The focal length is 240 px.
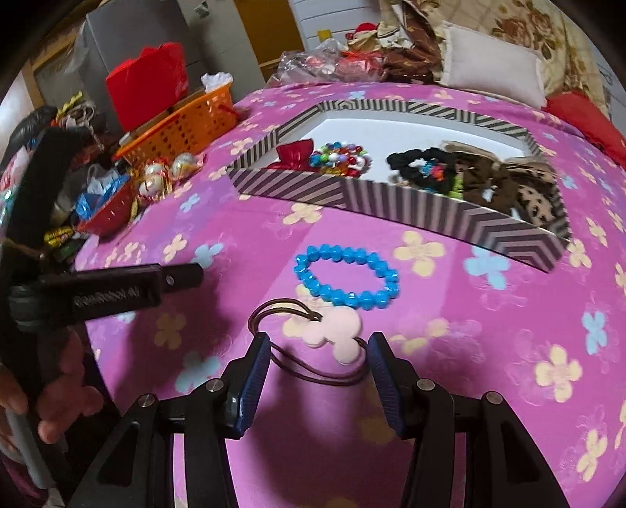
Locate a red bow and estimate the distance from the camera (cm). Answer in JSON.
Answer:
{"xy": [295, 154], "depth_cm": 24.4}

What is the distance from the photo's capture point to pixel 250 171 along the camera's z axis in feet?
0.72

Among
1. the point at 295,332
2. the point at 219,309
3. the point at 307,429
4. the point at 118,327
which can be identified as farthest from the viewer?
the point at 118,327

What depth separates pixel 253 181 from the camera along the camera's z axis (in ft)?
0.77

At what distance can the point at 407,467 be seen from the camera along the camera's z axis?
0.289ft

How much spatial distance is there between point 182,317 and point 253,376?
0.13m

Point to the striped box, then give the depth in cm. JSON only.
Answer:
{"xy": [395, 203], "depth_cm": 16.4}

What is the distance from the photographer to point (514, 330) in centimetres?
11.0

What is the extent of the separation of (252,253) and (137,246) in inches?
8.73

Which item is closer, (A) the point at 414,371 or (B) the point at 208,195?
(A) the point at 414,371

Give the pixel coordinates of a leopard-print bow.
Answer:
(524, 192)

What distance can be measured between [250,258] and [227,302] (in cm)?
4.4

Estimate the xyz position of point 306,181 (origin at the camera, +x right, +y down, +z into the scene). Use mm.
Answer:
(-8, -82, 195)

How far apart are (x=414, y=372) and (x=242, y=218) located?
0.22 m

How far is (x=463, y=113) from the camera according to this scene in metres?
0.23

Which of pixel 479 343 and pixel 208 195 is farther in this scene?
pixel 208 195

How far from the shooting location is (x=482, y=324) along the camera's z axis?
0.394 ft

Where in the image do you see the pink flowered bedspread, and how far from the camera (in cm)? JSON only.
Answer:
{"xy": [489, 351], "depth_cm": 11.0}

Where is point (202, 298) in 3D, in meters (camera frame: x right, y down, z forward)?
(-0.094, 0.017, 0.188)

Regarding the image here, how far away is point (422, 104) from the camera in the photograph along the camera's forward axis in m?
0.25

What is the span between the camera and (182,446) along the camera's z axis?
116 mm
